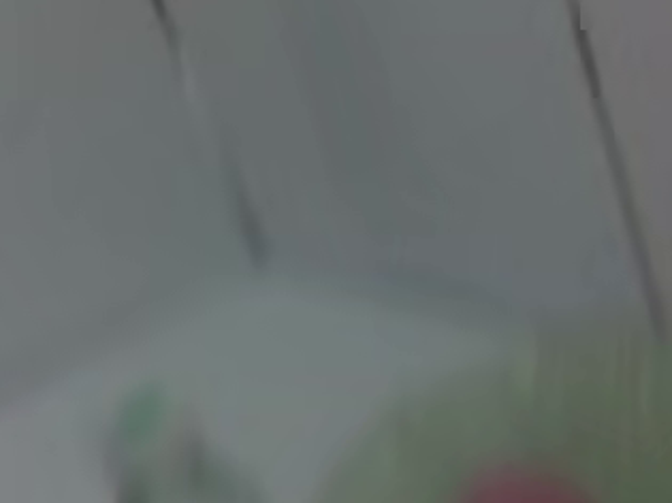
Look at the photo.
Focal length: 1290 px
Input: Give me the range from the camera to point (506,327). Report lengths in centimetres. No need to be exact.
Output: 74
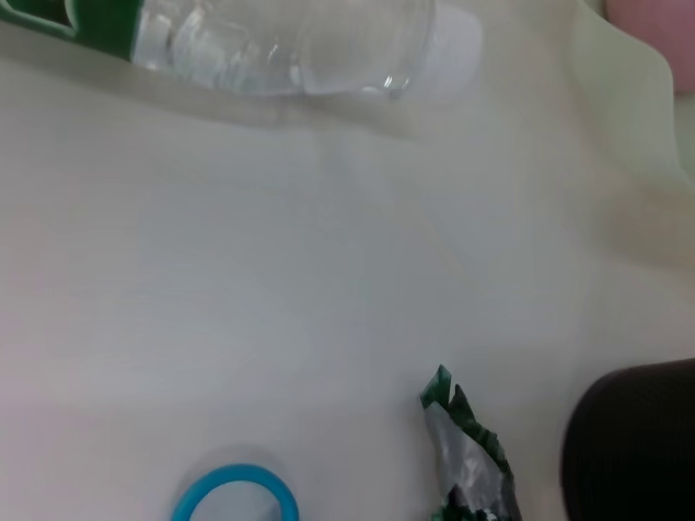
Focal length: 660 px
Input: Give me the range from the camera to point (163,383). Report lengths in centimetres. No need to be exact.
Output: 18
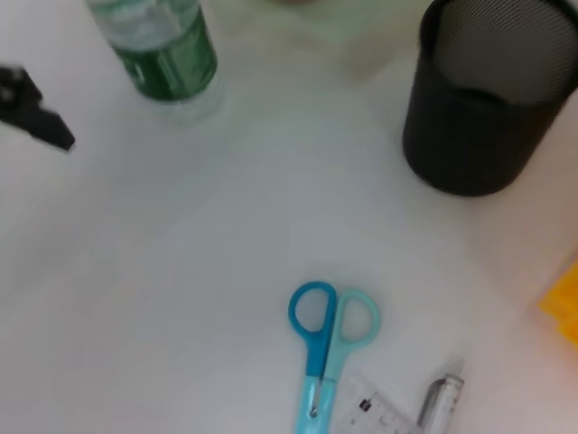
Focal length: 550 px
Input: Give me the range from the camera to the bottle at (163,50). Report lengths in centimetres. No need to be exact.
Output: 31
